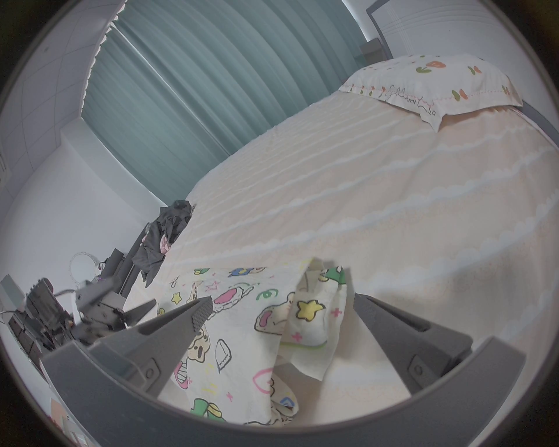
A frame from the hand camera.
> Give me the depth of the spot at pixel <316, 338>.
I'd say 9.1 centimeters.
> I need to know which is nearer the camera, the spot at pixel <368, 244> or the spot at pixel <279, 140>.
The spot at pixel <368, 244>, it seems.
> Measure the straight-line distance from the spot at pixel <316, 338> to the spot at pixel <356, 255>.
Approximately 9.1 centimeters.
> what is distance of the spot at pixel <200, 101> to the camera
Around 107.9 centimeters.
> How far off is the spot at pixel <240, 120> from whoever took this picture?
123.3 centimeters from the camera.
